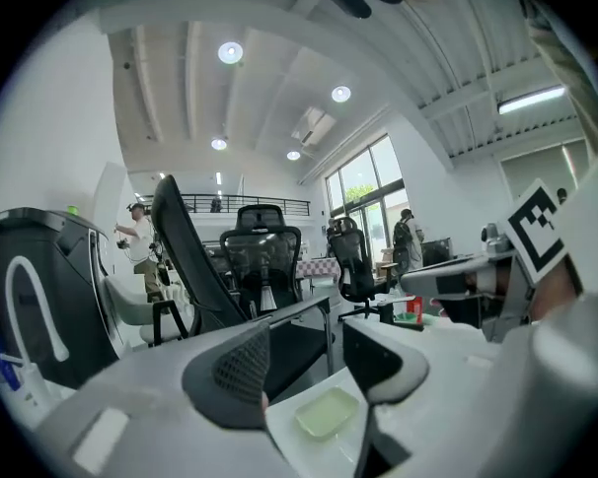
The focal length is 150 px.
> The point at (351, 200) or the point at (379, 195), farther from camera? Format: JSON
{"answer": "point at (351, 200)"}
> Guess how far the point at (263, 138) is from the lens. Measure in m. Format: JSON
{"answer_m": 5.14}
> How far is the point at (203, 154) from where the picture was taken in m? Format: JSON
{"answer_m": 4.74}
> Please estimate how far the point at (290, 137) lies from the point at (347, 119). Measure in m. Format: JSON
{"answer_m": 2.24}
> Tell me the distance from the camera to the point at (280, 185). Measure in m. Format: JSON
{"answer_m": 6.36}
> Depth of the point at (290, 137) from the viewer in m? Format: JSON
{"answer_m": 5.22}
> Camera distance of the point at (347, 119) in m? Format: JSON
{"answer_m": 4.08}
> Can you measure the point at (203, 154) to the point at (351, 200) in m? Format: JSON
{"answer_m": 5.83}
